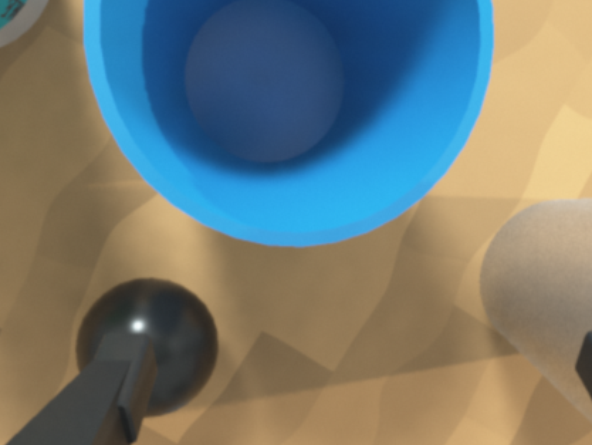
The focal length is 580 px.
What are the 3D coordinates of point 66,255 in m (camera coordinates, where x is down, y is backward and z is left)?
(0.011, -0.193, 0.076)

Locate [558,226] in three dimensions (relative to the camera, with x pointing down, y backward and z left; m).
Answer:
(0.001, -0.176, -0.080)

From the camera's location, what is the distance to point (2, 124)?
185 millimetres

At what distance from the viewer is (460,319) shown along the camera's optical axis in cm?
21.6

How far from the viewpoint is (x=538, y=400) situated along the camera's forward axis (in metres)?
0.225

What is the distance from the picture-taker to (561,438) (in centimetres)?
22.9

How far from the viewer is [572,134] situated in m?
0.212

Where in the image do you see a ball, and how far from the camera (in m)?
(169, 330), 0.162 m

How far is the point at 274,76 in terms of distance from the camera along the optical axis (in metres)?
0.191

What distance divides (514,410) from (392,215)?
14.0 centimetres

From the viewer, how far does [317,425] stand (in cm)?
21.3

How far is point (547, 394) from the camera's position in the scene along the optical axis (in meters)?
0.225
